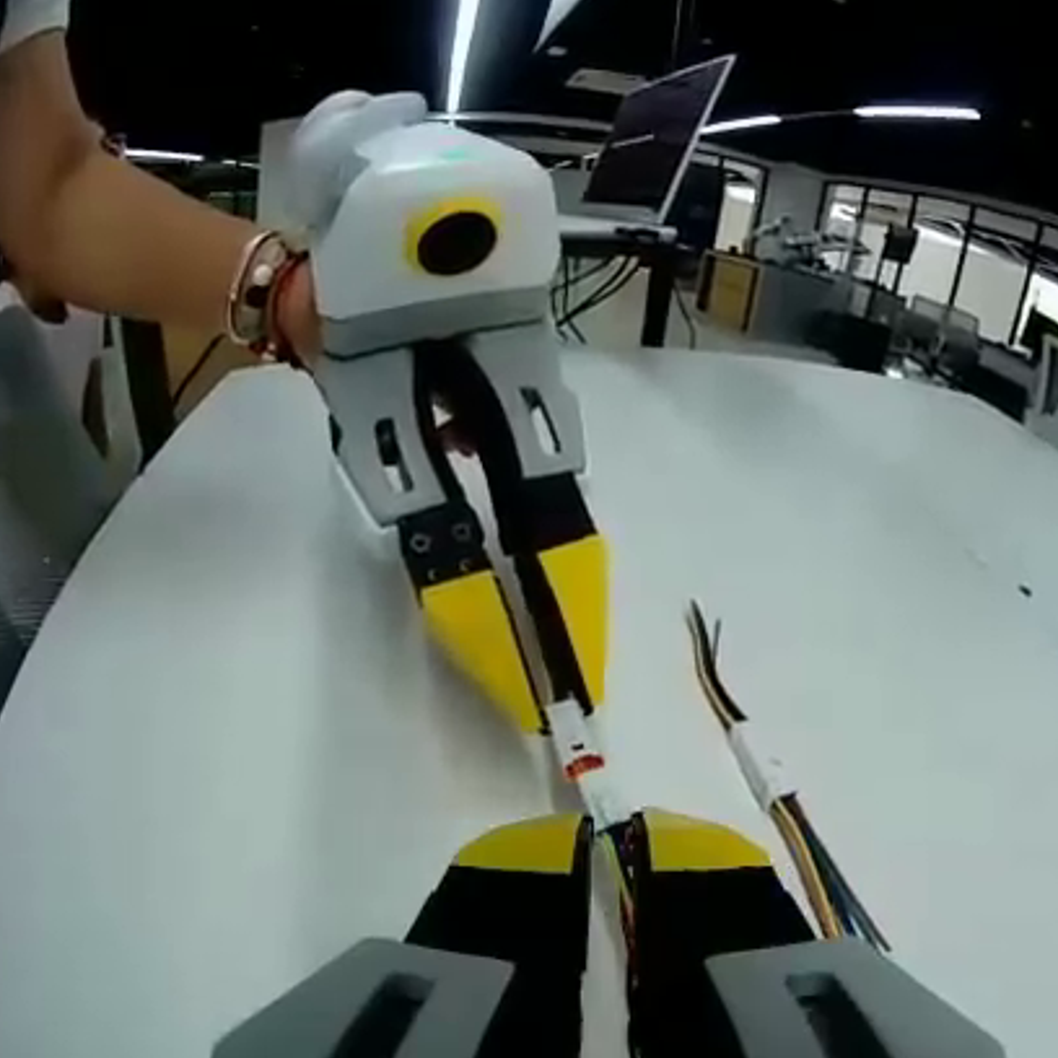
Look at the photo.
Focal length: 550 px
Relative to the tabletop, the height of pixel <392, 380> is 0.104 m.
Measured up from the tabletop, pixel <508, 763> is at 0.000 m.
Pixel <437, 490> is 0.077 m above the tabletop.
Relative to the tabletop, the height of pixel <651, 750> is 0.000 m.
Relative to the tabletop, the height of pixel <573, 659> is 0.040 m.
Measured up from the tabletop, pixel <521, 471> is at 0.080 m.
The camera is 0.155 m above the tabletop.
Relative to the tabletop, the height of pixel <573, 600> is 0.053 m.
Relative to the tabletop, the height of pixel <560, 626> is 0.047 m.
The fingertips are 0.036 m off the tabletop.
